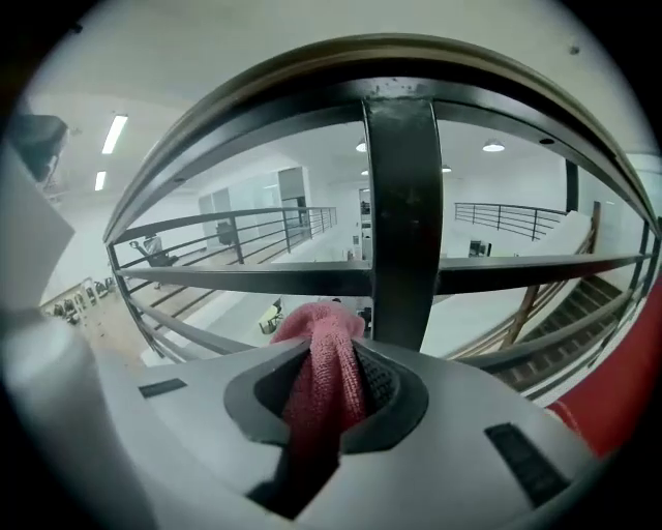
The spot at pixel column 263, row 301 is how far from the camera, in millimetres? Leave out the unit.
1920
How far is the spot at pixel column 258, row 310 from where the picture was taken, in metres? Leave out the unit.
1.82
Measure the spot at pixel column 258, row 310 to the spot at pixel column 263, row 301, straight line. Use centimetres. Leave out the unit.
14
